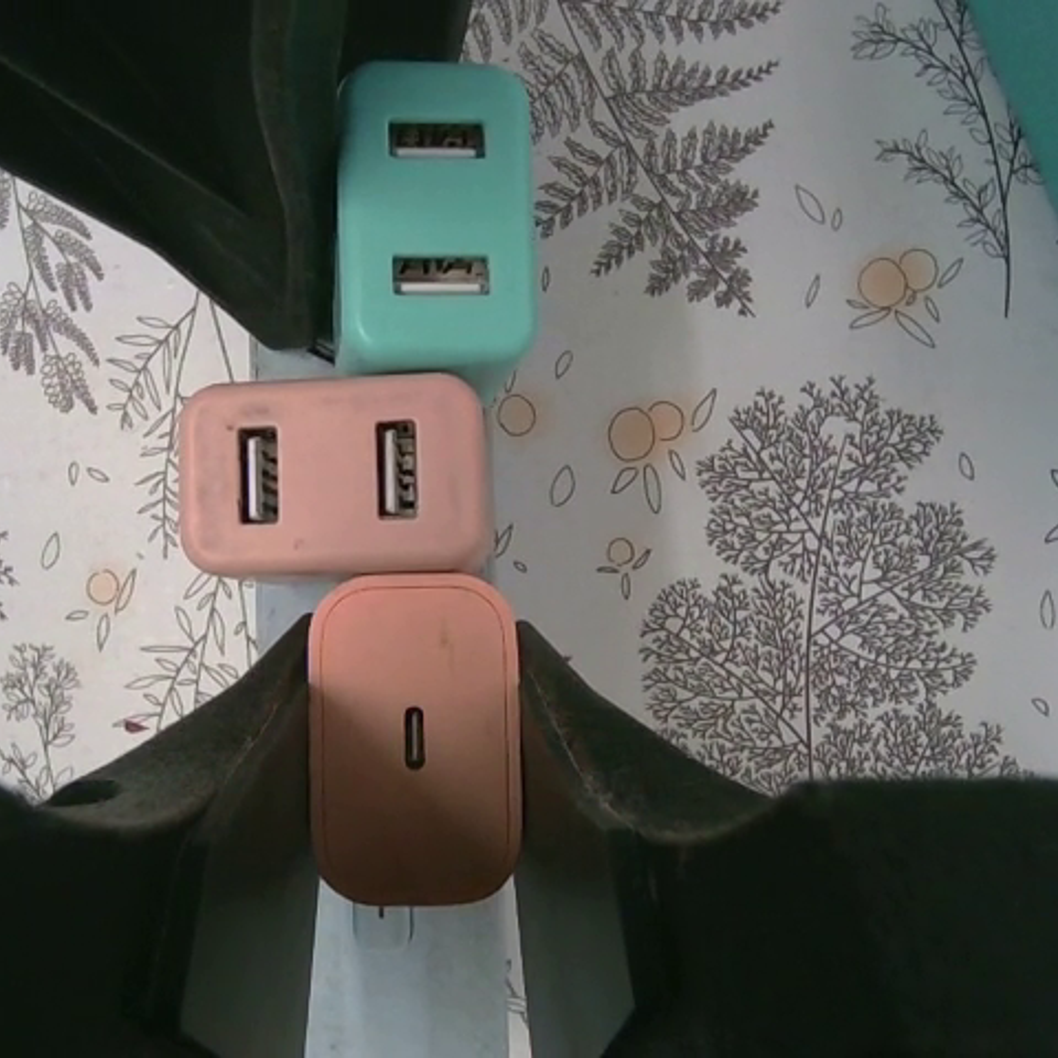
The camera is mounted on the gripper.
Let's figure out how wide the pink plug seen at x=331, y=474 is. about 2.5 centimetres
I need the length of the pink plug seen at x=331, y=474. about 4.0 centimetres
How far is the orange plug seen at x=415, y=739 from where the picture was taken? about 11.4 centimetres
